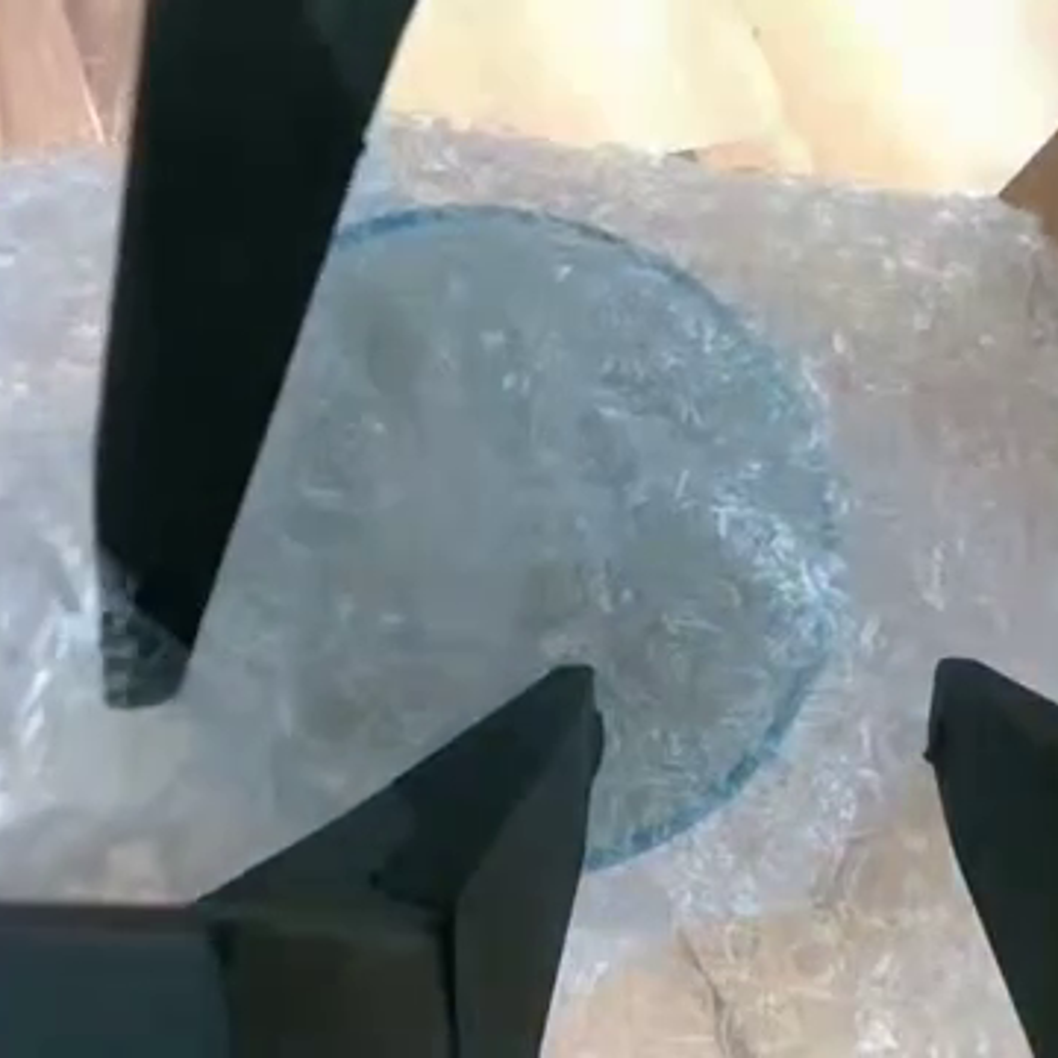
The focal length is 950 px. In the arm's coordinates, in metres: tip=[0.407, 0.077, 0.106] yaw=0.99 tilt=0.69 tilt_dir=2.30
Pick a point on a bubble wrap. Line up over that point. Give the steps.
Bubble wrap: pixel (756, 959)
Where the gripper would land: (613, 760)
Offset right in the picture ≈ 0.034 m
Offset up in the picture ≈ -0.042 m
Picture right, in the arm's axes = (cos(yaw), sin(yaw)) = (cos(0.99), sin(0.99)) = (0.549, 0.836)
Picture up, in the arm's axes = (-sin(yaw), cos(yaw)) = (-0.836, 0.549)
Move = offset right * picture right + offset up * picture up = 0.034 * (0.549, 0.836) + (-0.042) * (-0.836, 0.549) = (0.054, 0.005) m
New position = tip + move = (0.407, 0.077) + (0.054, 0.005) = (0.461, 0.082) m
Length of the move = sqrt(0.054^2 + 0.005^2) = 0.054 m
Lined up before moving (within 0.02 m)? 0.054 >= 0.02, so no
